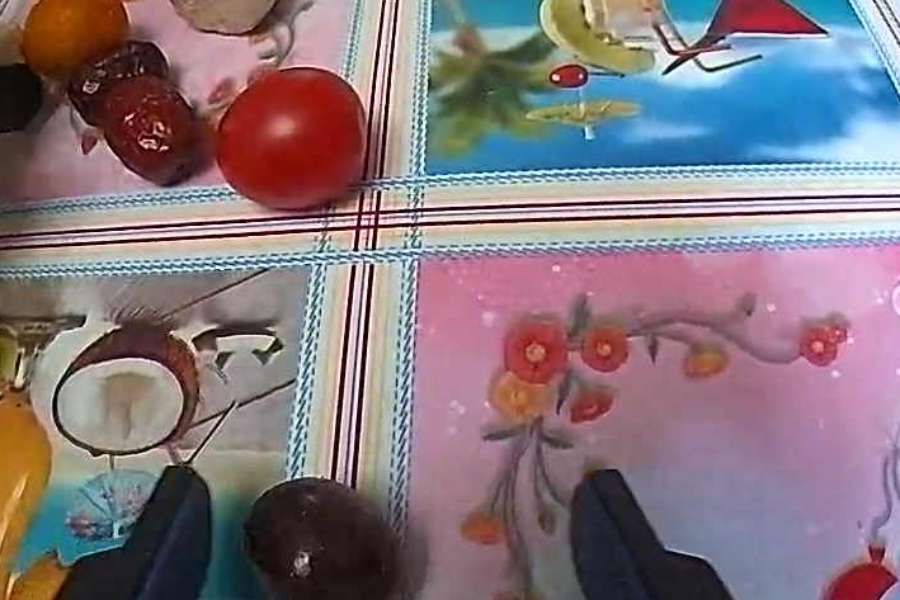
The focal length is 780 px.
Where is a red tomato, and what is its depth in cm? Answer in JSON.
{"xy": [288, 140], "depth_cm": 15.4}
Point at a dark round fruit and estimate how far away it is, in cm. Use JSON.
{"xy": [317, 541], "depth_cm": 10.9}
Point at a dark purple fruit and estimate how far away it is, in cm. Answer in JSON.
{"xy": [155, 133], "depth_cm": 17.2}
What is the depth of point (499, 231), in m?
0.160
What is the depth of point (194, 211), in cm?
17.7
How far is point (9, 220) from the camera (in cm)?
18.7
